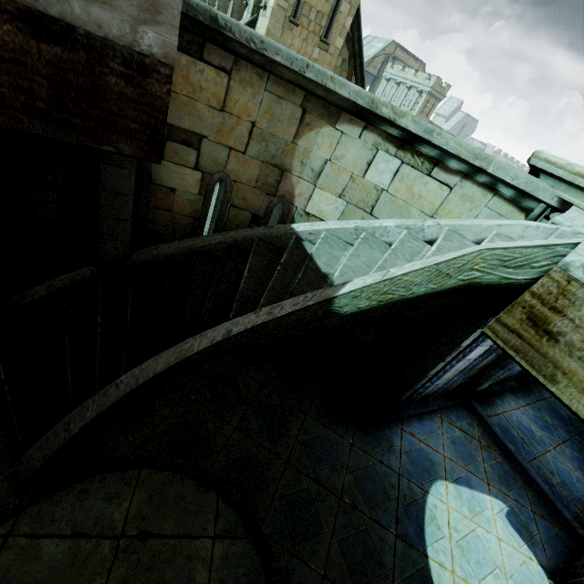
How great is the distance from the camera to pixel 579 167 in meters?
2.95

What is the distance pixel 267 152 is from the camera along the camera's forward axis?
416 cm

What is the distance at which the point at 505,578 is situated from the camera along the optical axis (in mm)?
4441

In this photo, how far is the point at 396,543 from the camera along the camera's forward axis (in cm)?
421

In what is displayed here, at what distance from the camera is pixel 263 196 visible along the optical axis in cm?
453

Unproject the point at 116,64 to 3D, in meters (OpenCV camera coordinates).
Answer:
(-0.67, -0.87, 1.11)

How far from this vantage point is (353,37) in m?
15.0

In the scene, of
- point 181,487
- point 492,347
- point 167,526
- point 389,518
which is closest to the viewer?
point 167,526

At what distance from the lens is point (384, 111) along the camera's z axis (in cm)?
359

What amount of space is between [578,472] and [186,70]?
11224 millimetres

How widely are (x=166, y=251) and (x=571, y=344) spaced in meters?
4.59

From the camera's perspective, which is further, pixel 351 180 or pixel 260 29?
pixel 260 29

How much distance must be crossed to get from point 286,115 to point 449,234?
2.57 m

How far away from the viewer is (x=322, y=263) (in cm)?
342

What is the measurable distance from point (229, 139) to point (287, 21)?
1198 cm

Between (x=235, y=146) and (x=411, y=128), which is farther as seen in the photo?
(x=235, y=146)

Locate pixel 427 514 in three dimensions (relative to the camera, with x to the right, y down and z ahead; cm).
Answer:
(219, 359, 472)

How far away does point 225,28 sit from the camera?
10.5ft

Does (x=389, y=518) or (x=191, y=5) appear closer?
(x=191, y=5)

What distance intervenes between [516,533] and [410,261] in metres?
5.68

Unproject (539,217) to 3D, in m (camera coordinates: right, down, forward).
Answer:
(2.82, -0.85, 3.32)

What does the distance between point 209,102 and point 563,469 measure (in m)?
10.4

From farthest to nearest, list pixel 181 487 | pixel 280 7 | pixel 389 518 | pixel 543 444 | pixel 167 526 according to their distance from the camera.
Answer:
pixel 280 7 → pixel 543 444 → pixel 389 518 → pixel 181 487 → pixel 167 526
